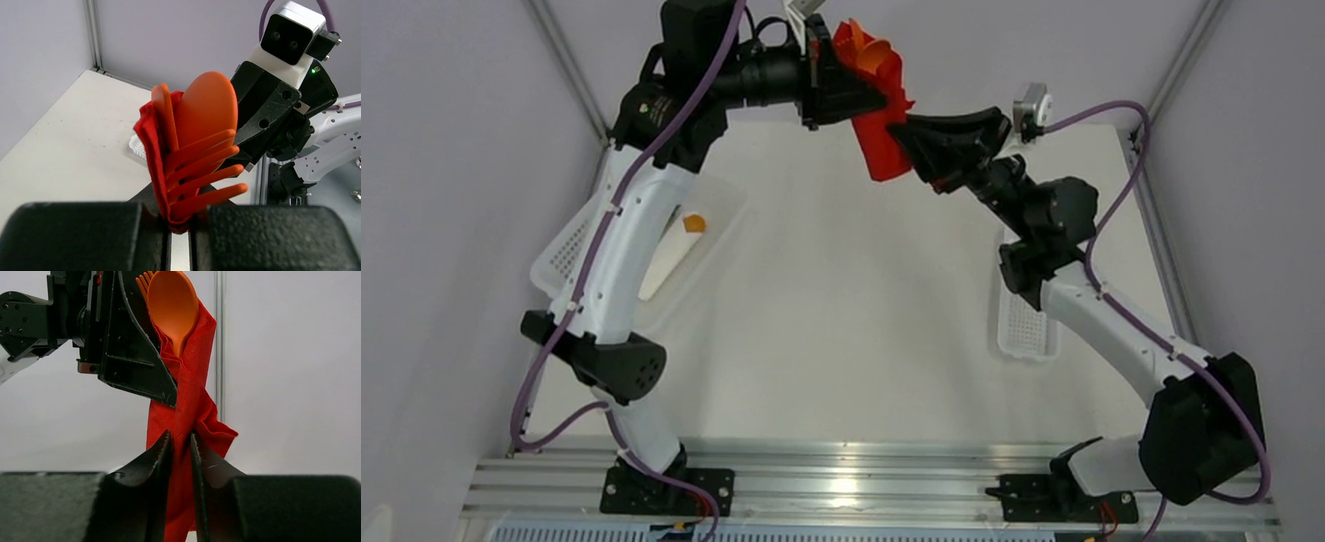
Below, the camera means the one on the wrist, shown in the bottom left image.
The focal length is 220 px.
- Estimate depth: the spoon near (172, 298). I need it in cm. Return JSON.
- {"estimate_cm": 14.5}
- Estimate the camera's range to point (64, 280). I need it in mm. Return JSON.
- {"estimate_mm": 235}
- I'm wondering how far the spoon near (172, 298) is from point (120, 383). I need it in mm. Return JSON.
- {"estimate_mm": 83}
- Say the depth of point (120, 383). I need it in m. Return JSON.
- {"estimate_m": 0.191}
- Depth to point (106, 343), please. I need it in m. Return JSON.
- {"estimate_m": 0.184}
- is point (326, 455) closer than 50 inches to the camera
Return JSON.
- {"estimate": true}
